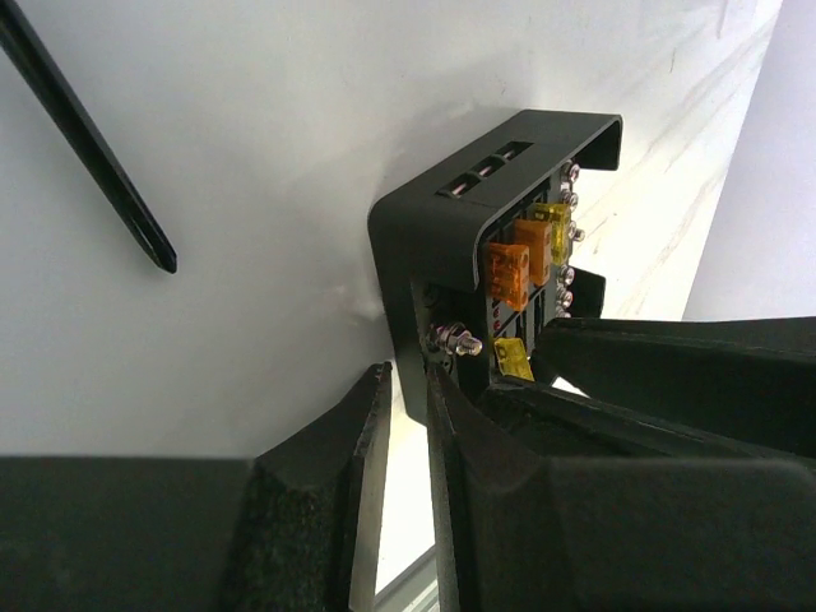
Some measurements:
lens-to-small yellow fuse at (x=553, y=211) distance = 142 mm
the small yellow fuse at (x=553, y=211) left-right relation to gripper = right
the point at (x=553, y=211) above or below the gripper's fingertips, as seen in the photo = above
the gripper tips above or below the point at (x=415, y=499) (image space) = above
